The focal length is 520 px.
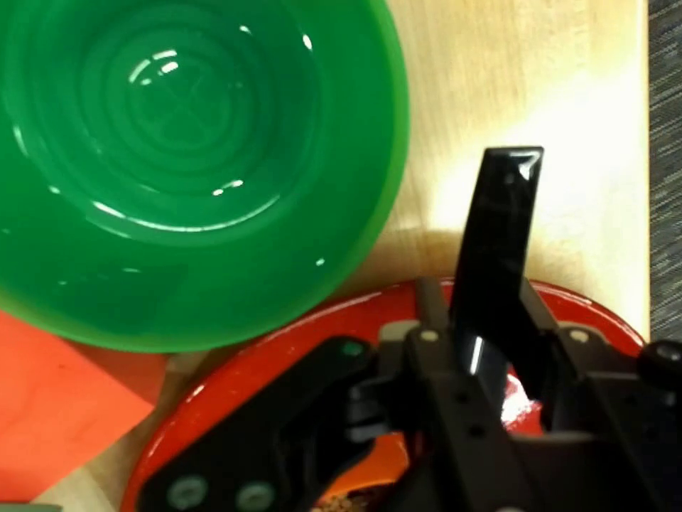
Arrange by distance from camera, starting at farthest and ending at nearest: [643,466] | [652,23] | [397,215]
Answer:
[652,23], [397,215], [643,466]

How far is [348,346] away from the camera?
11.7cm

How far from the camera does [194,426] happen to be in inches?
7.60

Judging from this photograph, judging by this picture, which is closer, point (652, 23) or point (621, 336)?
point (621, 336)

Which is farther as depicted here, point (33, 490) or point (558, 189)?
point (558, 189)

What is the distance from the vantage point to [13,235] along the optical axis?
14.0 cm

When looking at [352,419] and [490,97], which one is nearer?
[352,419]

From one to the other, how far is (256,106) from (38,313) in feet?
0.28

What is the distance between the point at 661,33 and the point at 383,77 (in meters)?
1.43

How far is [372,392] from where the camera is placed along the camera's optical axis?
0.12 meters

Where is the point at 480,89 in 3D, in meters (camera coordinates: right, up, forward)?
(0.050, 0.060, 0.184)

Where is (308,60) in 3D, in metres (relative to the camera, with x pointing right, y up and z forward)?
(-0.009, 0.058, 0.155)

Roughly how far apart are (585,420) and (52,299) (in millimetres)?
131

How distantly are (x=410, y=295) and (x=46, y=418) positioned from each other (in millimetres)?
123

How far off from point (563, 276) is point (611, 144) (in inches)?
2.30

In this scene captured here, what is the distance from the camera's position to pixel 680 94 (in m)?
1.29

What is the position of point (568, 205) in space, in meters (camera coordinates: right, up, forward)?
(0.093, 0.021, 0.208)

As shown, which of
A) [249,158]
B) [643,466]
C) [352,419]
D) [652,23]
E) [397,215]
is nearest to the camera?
[643,466]

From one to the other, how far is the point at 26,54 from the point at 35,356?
84mm

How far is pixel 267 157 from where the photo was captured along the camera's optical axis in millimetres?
172

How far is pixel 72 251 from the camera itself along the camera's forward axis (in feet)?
0.50

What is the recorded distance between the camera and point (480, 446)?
8.0 centimetres

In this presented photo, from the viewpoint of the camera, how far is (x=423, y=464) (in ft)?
0.29
